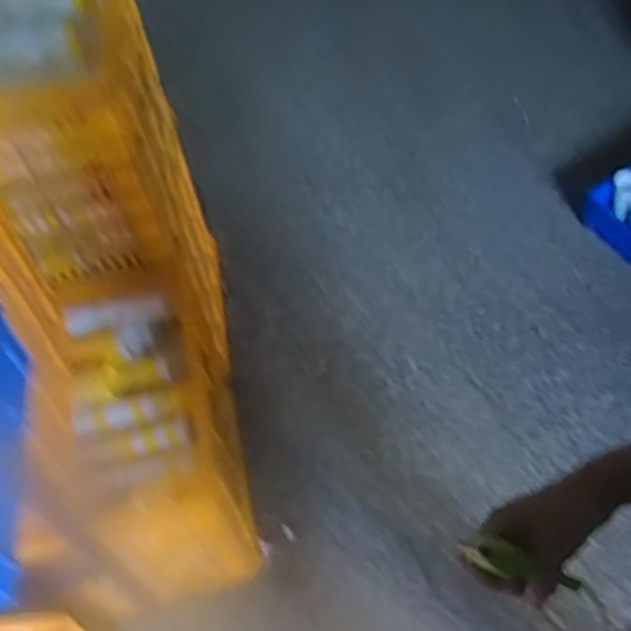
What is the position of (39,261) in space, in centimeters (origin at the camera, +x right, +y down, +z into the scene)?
(-45.1, -8.4, 130.7)

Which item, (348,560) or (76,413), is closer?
(76,413)

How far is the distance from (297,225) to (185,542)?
34.62 inches

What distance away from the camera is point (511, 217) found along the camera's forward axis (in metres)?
1.792

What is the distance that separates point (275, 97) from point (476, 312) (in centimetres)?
76.6

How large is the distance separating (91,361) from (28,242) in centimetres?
21.2

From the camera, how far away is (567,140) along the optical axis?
79.90 inches

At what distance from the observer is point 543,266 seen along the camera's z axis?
5.638 ft

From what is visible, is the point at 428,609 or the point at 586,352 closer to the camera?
the point at 428,609

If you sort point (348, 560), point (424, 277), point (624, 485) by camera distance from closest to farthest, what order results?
1. point (624, 485)
2. point (348, 560)
3. point (424, 277)

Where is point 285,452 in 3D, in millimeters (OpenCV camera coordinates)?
(-62, 281, 1529)

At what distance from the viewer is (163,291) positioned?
4.709ft

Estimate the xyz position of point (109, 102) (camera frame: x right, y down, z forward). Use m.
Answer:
(-0.289, -0.299, 1.145)

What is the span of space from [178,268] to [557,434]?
82.0 centimetres

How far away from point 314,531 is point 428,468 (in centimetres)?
25.4

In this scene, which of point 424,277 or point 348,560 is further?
point 424,277

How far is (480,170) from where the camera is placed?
1891mm

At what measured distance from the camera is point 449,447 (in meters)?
1.487

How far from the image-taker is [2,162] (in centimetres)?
117.5

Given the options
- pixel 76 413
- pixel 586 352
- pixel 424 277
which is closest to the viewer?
pixel 76 413

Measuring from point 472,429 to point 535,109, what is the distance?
0.970 m

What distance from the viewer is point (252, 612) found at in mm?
1290

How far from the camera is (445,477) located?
1448 mm
